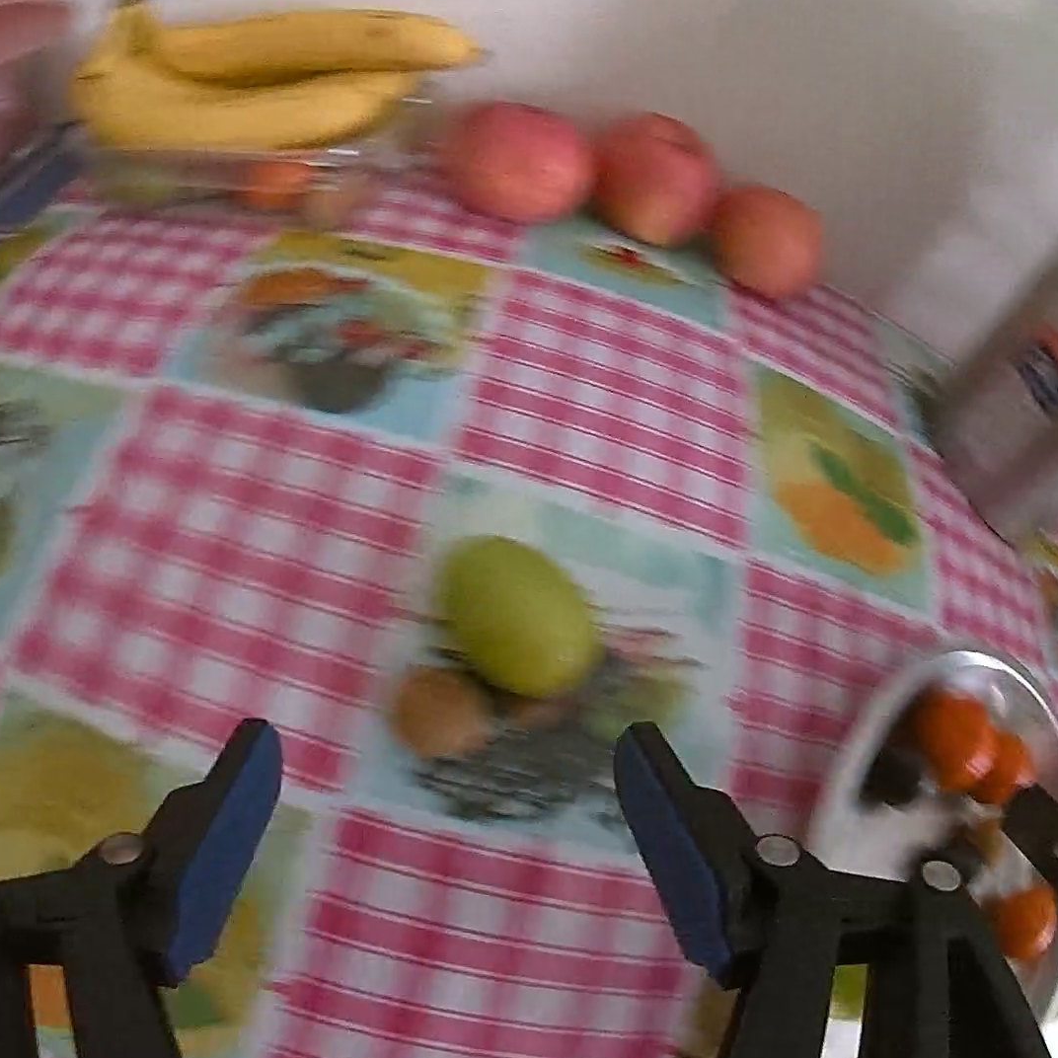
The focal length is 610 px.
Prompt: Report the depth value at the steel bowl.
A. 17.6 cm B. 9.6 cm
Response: A

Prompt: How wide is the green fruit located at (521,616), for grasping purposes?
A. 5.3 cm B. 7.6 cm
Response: A

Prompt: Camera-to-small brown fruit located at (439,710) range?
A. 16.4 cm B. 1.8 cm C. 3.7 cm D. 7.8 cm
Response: A

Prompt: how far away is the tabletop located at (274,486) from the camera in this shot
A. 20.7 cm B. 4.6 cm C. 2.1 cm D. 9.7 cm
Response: A

